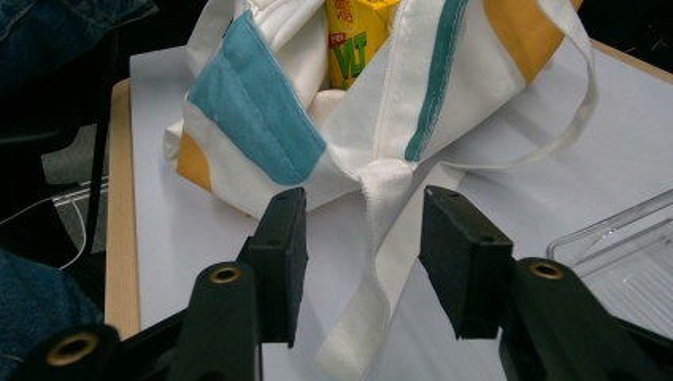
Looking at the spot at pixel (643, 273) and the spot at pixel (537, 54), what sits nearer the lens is the spot at pixel (643, 273).
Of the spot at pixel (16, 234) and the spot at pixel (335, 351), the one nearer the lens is the spot at pixel (335, 351).
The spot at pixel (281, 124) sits 7.4 in from the camera.
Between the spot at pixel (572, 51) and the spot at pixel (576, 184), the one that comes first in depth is the spot at pixel (576, 184).
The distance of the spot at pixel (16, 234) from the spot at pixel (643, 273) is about 20.5 in.
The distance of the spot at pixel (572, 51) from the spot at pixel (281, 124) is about 15.2 in.
